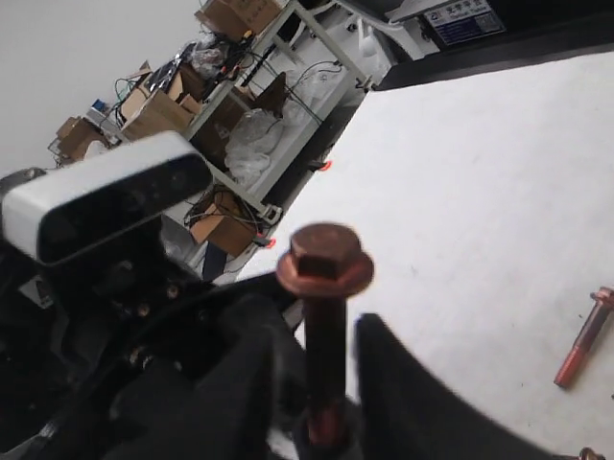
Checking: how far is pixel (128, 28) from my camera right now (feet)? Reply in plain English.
The distance from the camera to pixel (128, 28) is 10.3 feet.
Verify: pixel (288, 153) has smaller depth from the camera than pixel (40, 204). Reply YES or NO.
NO
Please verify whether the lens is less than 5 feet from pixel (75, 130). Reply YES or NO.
NO
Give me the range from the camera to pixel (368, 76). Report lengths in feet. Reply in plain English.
The camera is separated from pixel (368, 76) by 8.4 feet.
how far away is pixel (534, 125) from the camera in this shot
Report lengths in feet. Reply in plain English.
In camera coordinates, pixel (534, 125) has a depth of 1.6 feet.
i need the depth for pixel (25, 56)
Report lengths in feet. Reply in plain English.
The estimated depth of pixel (25, 56) from the camera is 9.7 feet.
